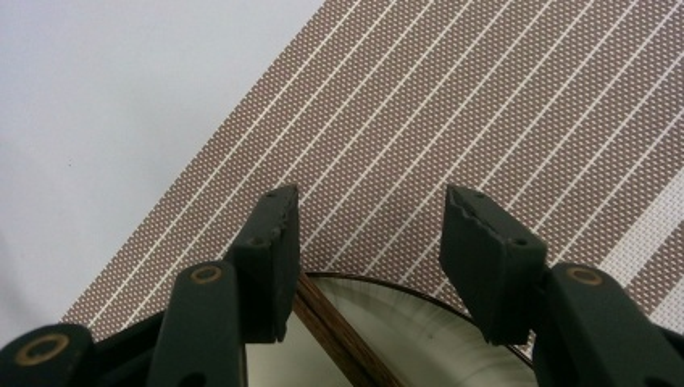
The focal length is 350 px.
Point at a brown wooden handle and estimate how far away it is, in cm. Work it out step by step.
Location: (339, 339)
Edge pixels: (326, 352), (353, 329)
Apparent size = √((353 − 326)² + (352 − 329)²) = 35 px
Real size ≈ 1.1 cm
Distance from the camera = focal length × real size ÷ apparent size = 350 × 1.1 ÷ 35 = 11.0 cm
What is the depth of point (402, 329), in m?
0.105
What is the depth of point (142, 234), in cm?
15.5
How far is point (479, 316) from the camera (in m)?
0.079
